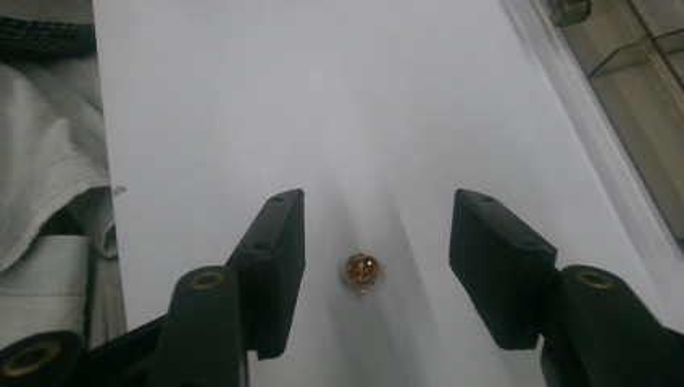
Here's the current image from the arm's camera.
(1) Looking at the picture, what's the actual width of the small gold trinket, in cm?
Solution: About 1.1 centimetres across.
